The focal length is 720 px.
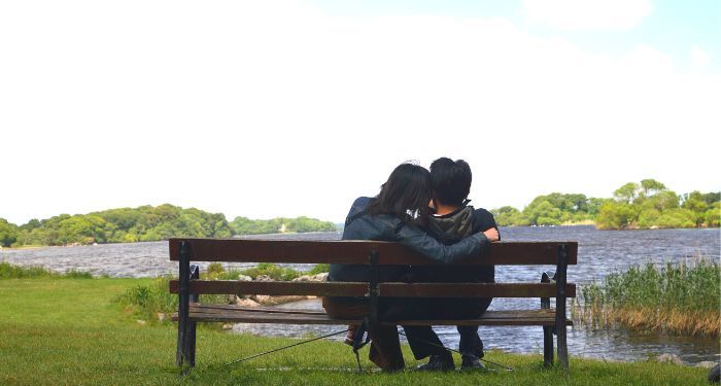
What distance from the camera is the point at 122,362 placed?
8.05 metres

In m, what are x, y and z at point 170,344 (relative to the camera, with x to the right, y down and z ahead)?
(-3.04, 2.42, 11.48)

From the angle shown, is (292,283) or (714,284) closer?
(292,283)

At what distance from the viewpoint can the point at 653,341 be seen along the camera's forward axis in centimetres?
1820

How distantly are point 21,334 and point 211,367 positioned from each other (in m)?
6.49

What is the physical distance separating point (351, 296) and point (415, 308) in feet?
1.88

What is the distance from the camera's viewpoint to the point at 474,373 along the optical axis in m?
6.47

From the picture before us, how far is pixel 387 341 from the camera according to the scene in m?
6.52

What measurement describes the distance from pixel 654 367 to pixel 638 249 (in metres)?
73.5

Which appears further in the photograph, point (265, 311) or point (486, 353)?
point (486, 353)

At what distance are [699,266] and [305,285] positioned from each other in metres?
16.7

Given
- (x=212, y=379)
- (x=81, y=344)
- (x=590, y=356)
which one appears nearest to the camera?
(x=212, y=379)

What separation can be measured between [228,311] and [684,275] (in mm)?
16175

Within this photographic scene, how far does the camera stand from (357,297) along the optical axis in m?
6.36

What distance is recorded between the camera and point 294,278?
39.4 meters

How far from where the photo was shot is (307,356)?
32.9 feet

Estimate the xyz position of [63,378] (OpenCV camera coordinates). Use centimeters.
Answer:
(-276, 172, 667)

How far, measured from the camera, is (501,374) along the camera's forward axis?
21.1 feet

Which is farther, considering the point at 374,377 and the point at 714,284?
the point at 714,284

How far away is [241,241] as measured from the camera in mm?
6062

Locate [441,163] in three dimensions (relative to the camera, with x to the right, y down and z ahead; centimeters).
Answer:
(73, -27, 647)

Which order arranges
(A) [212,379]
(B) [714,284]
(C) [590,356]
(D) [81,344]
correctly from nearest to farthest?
(A) [212,379]
(D) [81,344]
(C) [590,356]
(B) [714,284]

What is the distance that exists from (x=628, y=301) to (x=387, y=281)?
15720 mm
